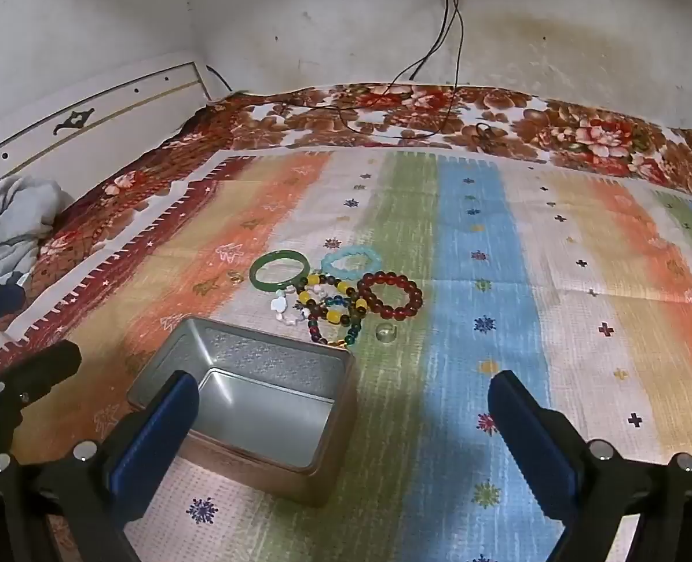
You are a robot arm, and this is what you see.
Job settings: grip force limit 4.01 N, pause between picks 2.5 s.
camera to the spot at pixel x=88, y=275 distance pls
(Unit: cm)
43.9
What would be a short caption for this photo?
Bracelets beside a metal tin on striped fabric
What is the direct line distance between the striped cloth located at x=520, y=308 and the spot at pixel x=488, y=108? (Unit: cm)
76.3
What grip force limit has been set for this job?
The grip force limit is 4.01 N.
I'd like to know which is nearer the camera: the striped cloth located at x=520, y=308 or the spot at pixel x=83, y=106.
striped cloth located at x=520, y=308
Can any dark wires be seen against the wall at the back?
Yes, a few thin dark wires hang down the wall.
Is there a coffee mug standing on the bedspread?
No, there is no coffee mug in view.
